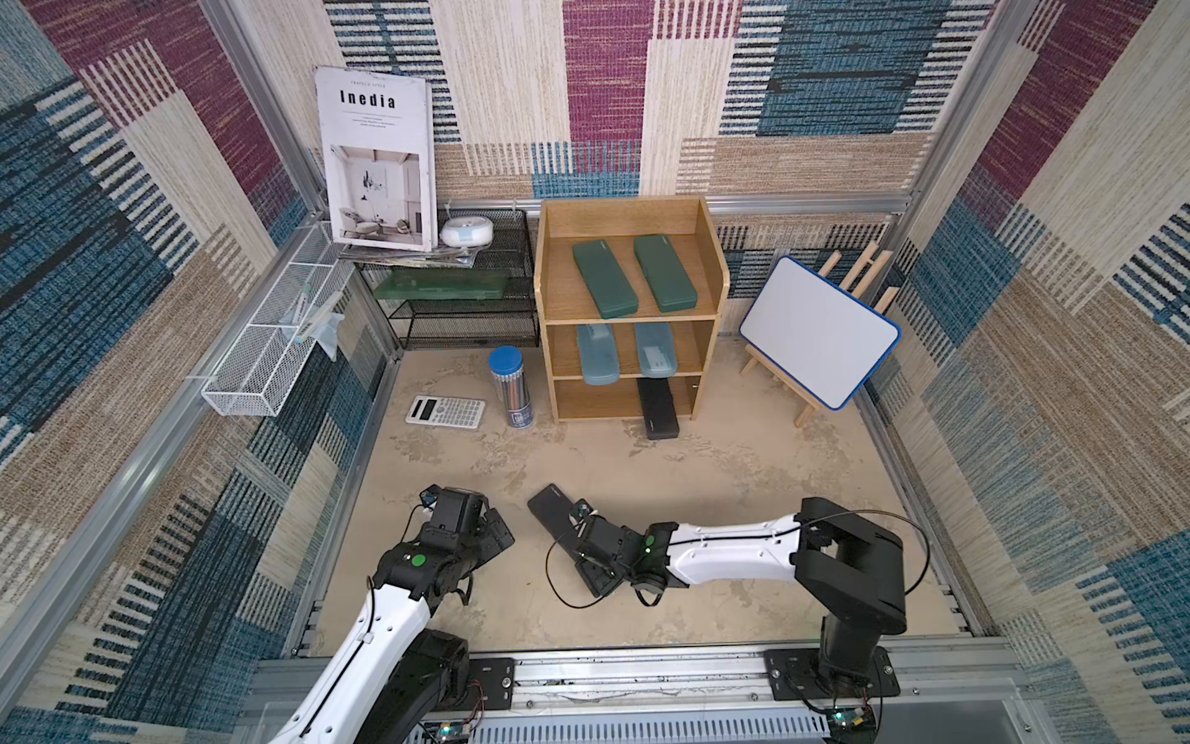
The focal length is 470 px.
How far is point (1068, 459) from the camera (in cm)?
67.0
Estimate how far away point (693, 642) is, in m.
0.793
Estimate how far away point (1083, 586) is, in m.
0.656
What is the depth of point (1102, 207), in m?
0.614
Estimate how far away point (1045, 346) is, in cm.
69.6
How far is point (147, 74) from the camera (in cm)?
59.8
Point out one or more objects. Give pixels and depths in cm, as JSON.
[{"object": "white wire basket", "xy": [255, 379], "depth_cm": 71.3}, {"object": "white round device", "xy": [460, 231], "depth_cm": 88.7}, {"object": "blue-lid pencil canister", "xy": [506, 363], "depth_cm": 93.3}, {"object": "wooden easel", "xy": [860, 277], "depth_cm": 91.4}, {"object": "Inedia magazine", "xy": [379, 128], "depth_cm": 77.2}, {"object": "white calculator", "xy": [423, 410], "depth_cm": 108.5}]
